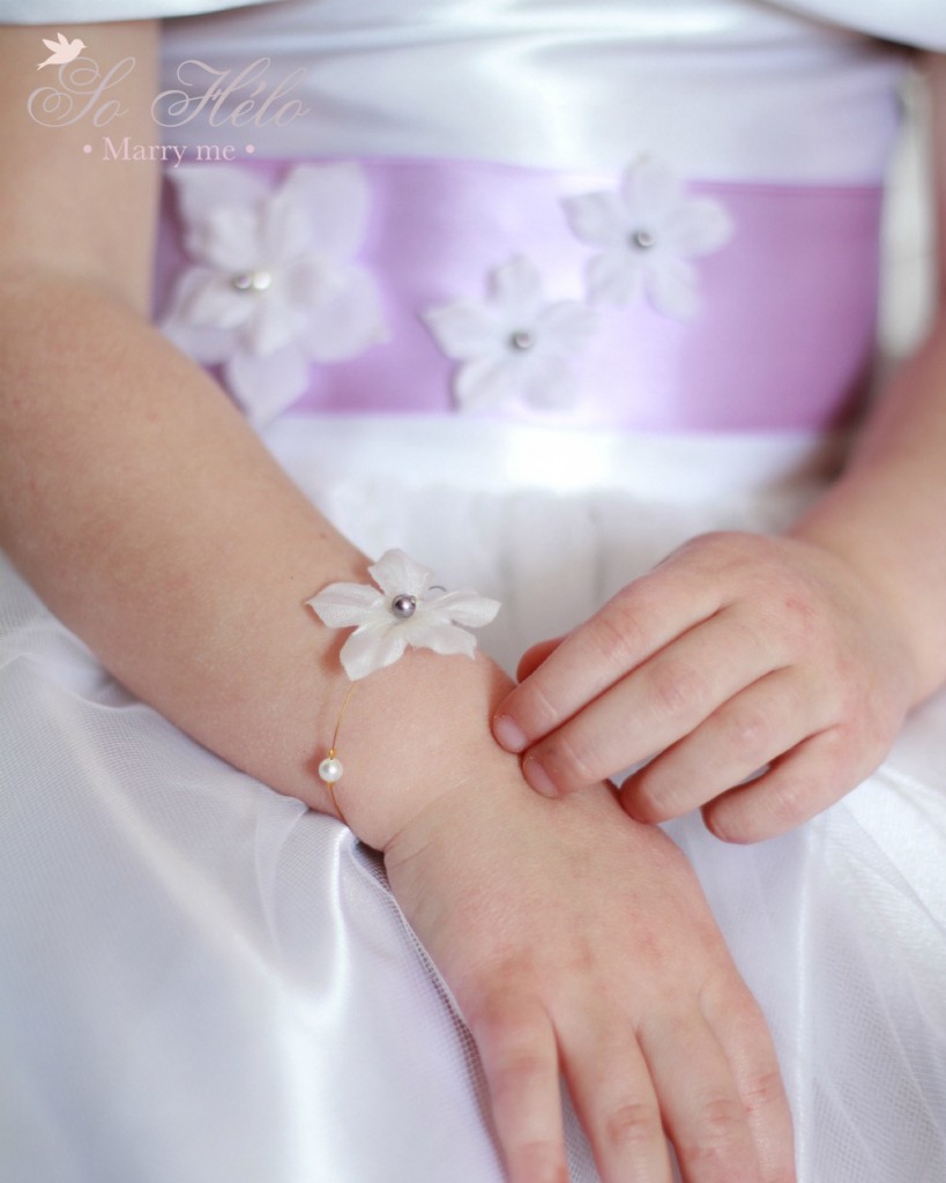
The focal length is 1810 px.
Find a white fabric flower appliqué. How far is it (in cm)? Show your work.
Position in the image: (273, 280)
Endpoints: (263, 424), (295, 168)
Apparent span = √((295 − 263)² + (424 − 168)²) = 258 px
Real span ≈ 6.3 cm
Depth = focal length × real span ÷ apparent span = 1810 × 6.3 ÷ 258 = 44.2 cm
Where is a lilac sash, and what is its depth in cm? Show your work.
Position in the image: (635, 354)
Endpoints: (162, 265), (872, 325)
Apparent span = √((872 − 162)² + (325 − 265)²) = 713 px
Real span ≈ 17.8 cm
Depth = focal length × real span ÷ apparent span = 1810 × 17.8 ÷ 713 = 45.2 cm
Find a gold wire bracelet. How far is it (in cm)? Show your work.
Position in the image: (394, 629)
Endpoints: (318, 773), (432, 574)
Apparent span = √((432 − 318)² + (773 − 574)²) = 229 px
Real span ≈ 4.4 cm
Depth = focal length × real span ÷ apparent span = 1810 × 4.4 ÷ 229 = 34.8 cm
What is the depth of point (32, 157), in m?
0.402
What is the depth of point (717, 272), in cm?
45.2
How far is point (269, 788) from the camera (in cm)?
35.3
